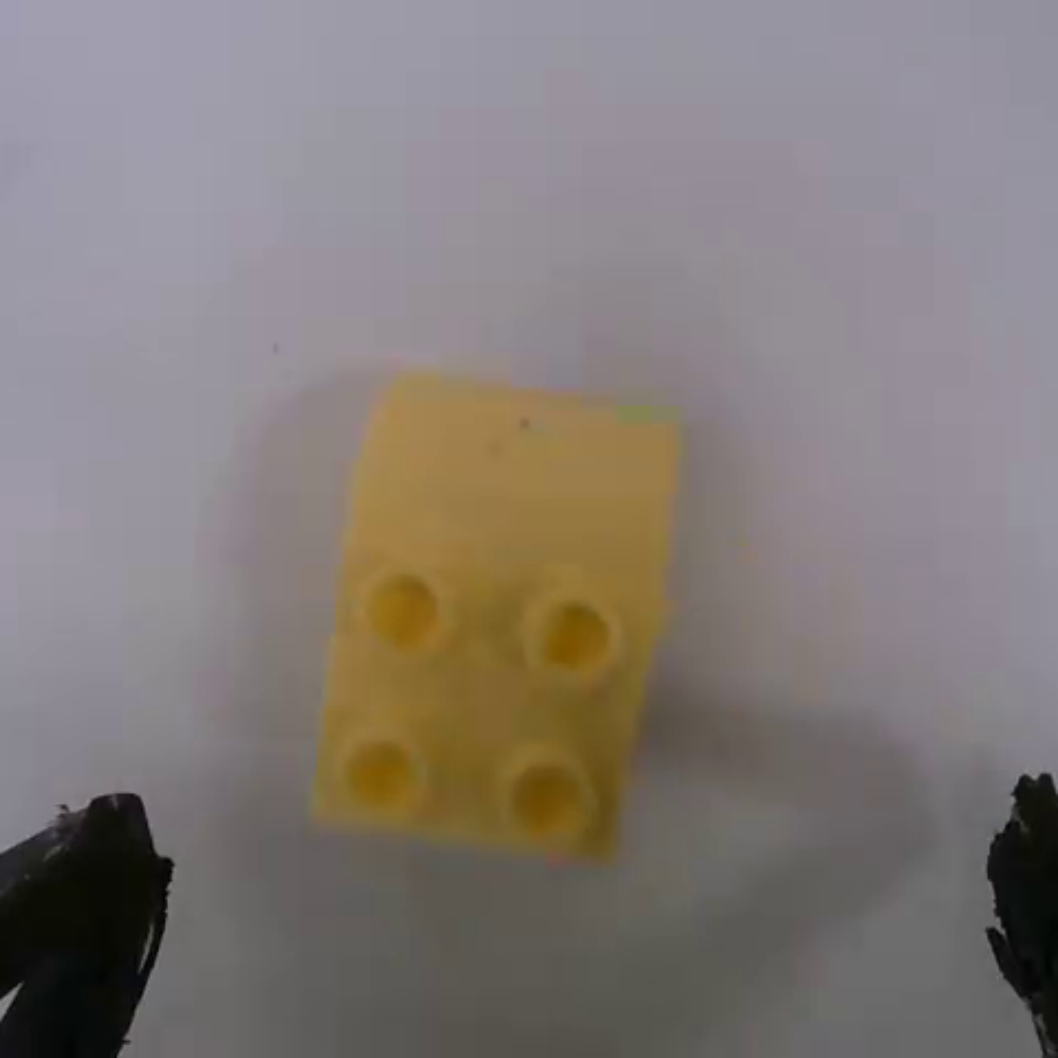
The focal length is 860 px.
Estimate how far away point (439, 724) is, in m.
0.090
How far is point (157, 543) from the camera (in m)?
0.108
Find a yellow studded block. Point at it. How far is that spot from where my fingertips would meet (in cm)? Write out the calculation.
Where the fingertips would meet: pixel (570, 849), depth ~ 9.5 cm
Yellow studded block: pixel (499, 607), depth ~ 8.9 cm
Forward = object depth - fingertip depth = 8.9 - 9.5 = -0.6 cm
Right of the fingertips ~ -0.7 cm
Down from the fingertips ~ -2.7 cm
Straight-line distance = sqrt(forward**2 + right**2 + down**2) = sqrt((-0.6)**2 + (-0.7)**2 + (-2.7)**2) = 2.9 cm
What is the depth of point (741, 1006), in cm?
11.2
